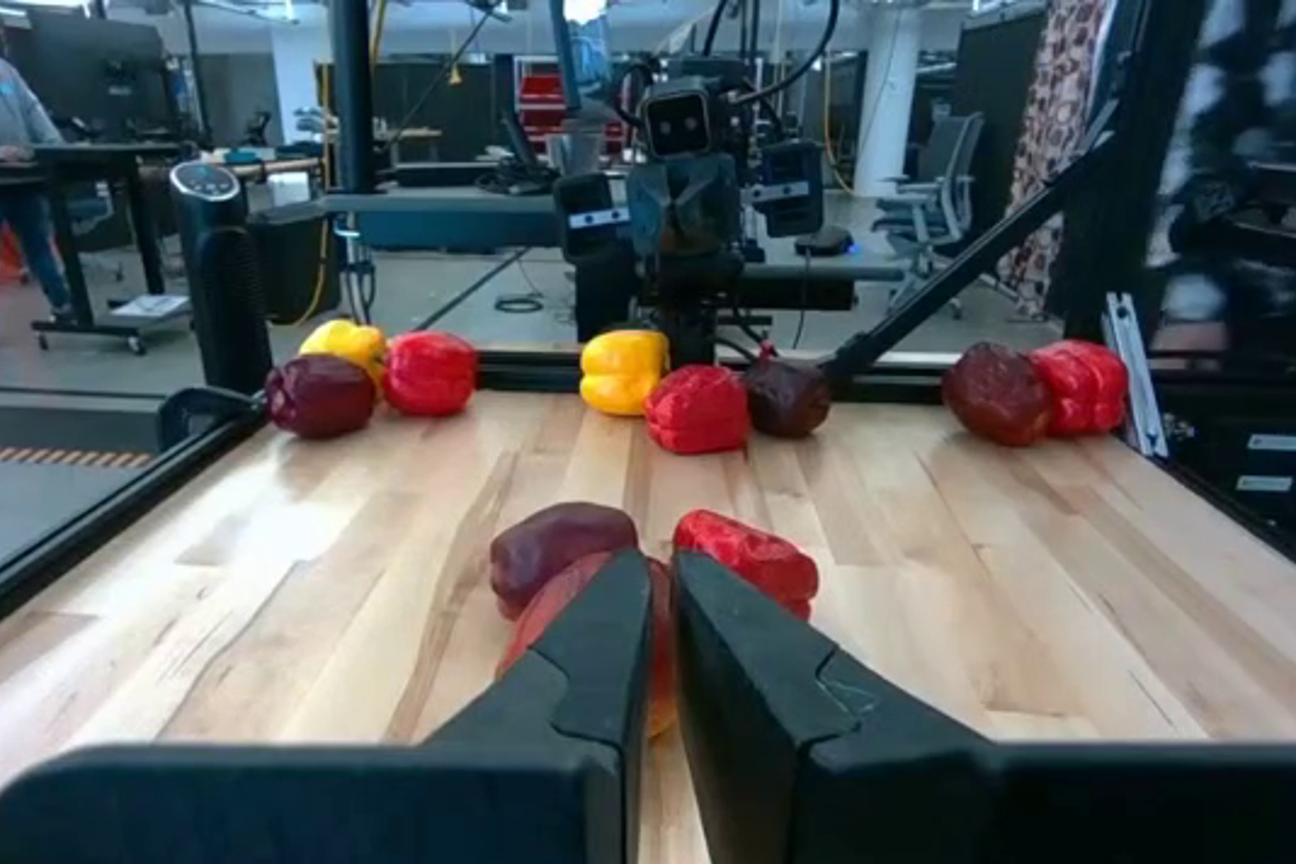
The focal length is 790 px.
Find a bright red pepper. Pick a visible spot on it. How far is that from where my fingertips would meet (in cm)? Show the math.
Where the fingertips would meet: pixel (662, 582), depth ≈ 11.0 cm
Bright red pepper: pixel (753, 549), depth ≈ 37.0 cm
Forward = object depth − fingertip depth = 37.0 − 11.0 = 26.0 cm
Right of the fingertips ≈ 6.7 cm
Down from the fingertips ≈ 3.0 cm
Straight-line distance = √(forward² + right² + down²) = √(26.0² + 6.7² + 3.0²) = 27.0 cm
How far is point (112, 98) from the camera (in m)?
3.309
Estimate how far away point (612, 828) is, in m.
0.043
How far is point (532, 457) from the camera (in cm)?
61.2
